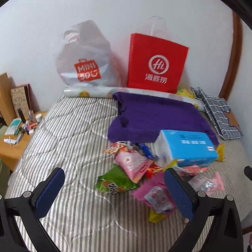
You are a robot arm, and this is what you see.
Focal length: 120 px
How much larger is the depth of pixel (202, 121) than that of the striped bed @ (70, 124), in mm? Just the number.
61
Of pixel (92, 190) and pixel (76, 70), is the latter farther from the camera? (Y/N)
Y.
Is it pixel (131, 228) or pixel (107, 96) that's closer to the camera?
pixel (131, 228)
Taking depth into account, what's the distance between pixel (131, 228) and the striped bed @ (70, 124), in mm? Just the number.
307
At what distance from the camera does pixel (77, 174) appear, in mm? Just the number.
210
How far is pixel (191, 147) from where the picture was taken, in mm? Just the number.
232
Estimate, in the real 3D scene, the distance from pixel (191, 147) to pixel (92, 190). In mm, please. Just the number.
222
